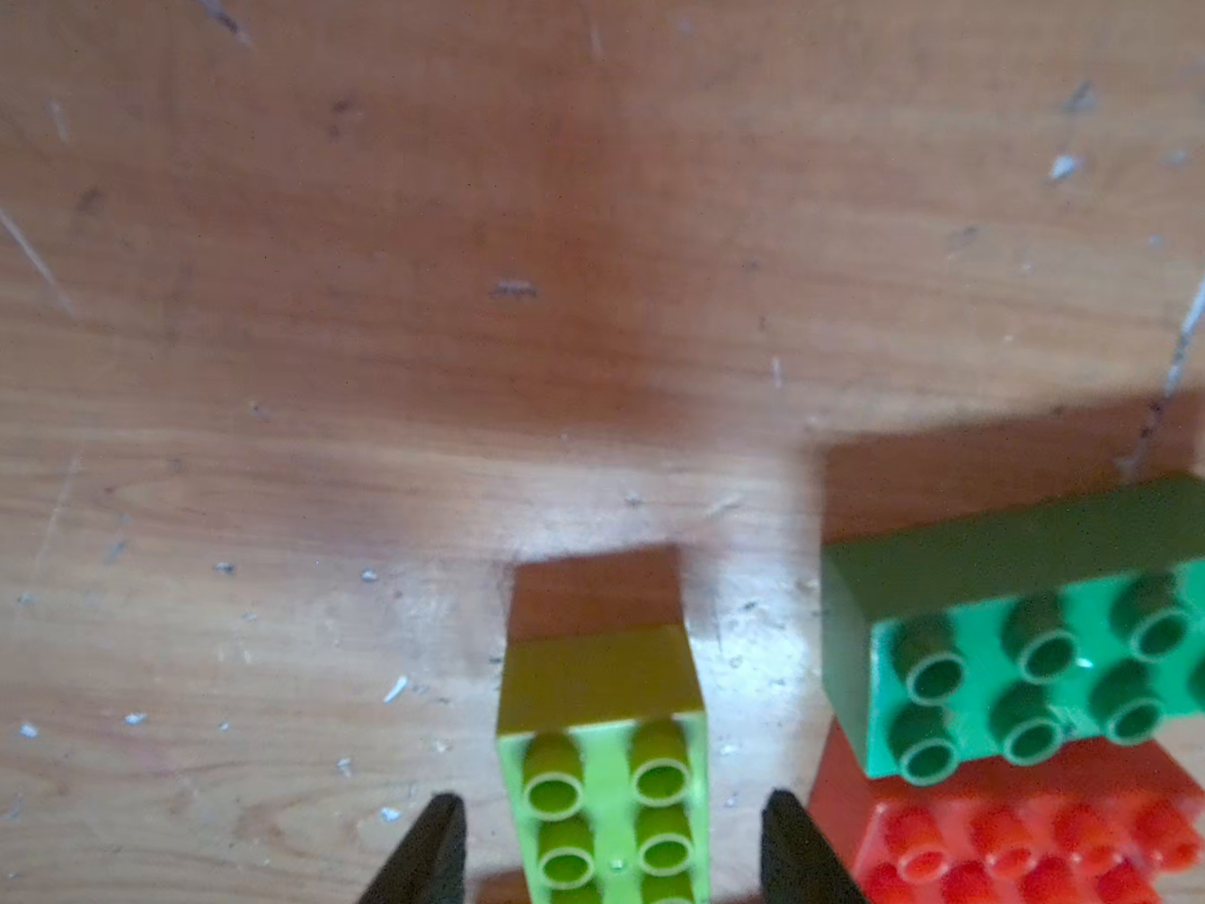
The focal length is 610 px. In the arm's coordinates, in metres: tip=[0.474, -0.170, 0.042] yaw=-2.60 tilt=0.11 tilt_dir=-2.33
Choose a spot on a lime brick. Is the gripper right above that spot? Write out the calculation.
Lime brick: pixel (604, 781)
Where the gripper would land: (611, 819)
Gap right in the picture ~ -0.001 m
Gap up in the picture ~ 0.008 m
Picture right, in the arm's axes = (cos(yaw), sin(yaw)) = (cos(-2.60), sin(-2.60)) = (-0.857, -0.516)
Picture up, in the arm's axes = (-sin(yaw), cos(yaw)) = (0.516, -0.857)
Move = gap right * picture right + gap up * picture up = -0.001 * (-0.857, -0.516) + 0.008 * (0.516, -0.857) = (0.005, -0.006) m
New position = tip + move = (0.474, -0.170) + (0.005, -0.006) = (0.479, -0.176) m
Distance to move = sqrt(0.005**2 + (-0.006)**2) = 0.008 m
Lined up (within 0.02 m)? 0.008 < 0.02, so yes
